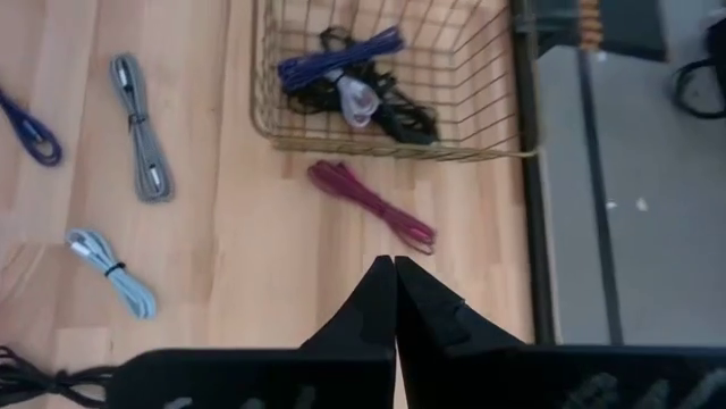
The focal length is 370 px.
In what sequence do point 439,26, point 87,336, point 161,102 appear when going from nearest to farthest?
1. point 87,336
2. point 161,102
3. point 439,26

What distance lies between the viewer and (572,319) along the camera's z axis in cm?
146.4

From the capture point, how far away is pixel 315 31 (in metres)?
0.47

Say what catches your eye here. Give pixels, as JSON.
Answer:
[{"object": "maroon cable", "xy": [374, 205]}]

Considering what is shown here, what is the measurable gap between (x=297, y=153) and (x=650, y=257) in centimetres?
182.6

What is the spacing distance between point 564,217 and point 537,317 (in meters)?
1.25

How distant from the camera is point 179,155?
1.311ft

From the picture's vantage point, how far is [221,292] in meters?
0.39

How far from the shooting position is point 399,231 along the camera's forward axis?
443 mm

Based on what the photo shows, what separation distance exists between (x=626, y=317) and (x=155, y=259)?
71.02 inches

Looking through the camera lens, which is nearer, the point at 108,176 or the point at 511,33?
the point at 108,176

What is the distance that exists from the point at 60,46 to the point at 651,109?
2.25 meters

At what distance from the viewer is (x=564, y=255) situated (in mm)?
1508

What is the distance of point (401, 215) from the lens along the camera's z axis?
0.44m

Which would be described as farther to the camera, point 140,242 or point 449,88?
point 449,88

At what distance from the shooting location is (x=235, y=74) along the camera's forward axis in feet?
1.41

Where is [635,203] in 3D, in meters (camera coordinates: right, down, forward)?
(1.244, -0.012, 1.654)

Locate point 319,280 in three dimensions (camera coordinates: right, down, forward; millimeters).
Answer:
(-45, 82, 413)
